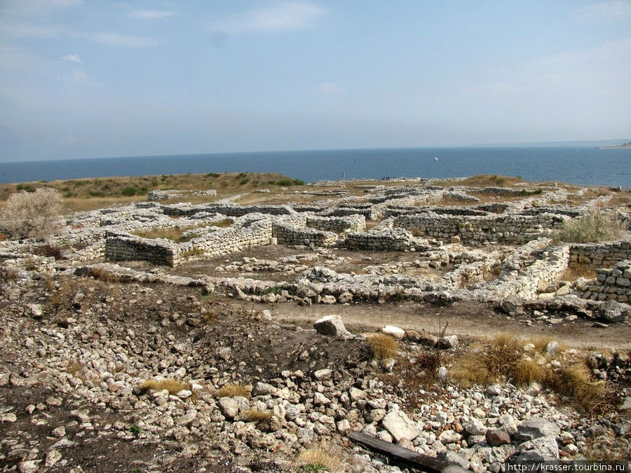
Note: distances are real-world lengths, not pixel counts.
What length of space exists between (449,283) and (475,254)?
374 centimetres

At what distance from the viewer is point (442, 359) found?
272 inches

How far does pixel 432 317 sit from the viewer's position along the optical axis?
8953 millimetres

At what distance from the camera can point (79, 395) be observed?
618cm

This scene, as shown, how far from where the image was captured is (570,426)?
5.45 metres

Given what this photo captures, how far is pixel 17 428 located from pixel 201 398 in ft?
7.47

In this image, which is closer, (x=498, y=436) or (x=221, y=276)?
(x=498, y=436)

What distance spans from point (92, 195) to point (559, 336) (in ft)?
170

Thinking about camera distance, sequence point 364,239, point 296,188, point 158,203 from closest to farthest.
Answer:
1. point 364,239
2. point 158,203
3. point 296,188

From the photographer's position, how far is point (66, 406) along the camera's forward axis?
573 centimetres

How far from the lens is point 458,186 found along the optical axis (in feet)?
132

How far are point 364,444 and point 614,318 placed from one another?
5.85 meters

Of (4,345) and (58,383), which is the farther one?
(4,345)

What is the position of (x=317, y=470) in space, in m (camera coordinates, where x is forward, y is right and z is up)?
(4.61, 0.03, -2.55)

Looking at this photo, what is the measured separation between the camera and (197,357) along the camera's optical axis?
786 centimetres

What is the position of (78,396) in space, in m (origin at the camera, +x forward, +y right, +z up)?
(6.10, -3.41, -2.31)

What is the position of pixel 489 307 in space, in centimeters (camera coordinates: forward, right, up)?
(920, 377, -154)

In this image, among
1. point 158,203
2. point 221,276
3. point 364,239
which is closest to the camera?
point 221,276

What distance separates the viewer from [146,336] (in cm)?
874

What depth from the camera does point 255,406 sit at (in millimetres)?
6160

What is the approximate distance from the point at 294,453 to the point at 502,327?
5.10 meters

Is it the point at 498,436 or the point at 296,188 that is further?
the point at 296,188

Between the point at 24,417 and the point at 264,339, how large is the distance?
383 centimetres
